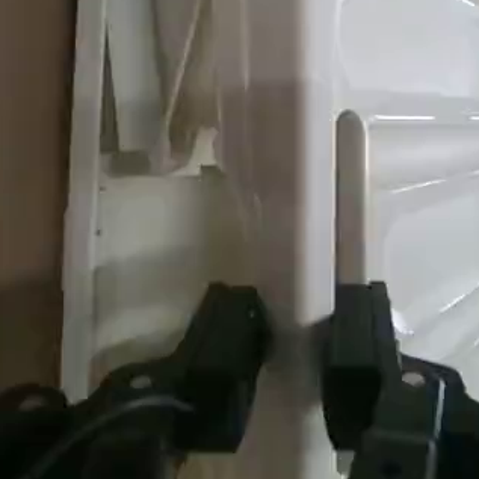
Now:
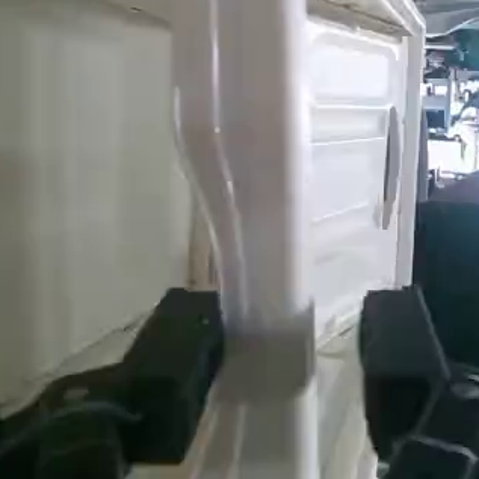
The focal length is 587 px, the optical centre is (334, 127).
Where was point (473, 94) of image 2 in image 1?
out of view
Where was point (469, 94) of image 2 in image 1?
out of view
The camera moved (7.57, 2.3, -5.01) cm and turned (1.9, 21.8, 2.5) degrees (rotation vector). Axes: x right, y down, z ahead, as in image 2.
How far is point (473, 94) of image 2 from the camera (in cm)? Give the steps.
Same point in image 1: out of view, so can't triangulate
Depth ≈ 633.1 cm
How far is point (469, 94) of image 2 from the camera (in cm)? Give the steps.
Same point in image 1: out of view, so can't triangulate
Depth ≈ 634.0 cm
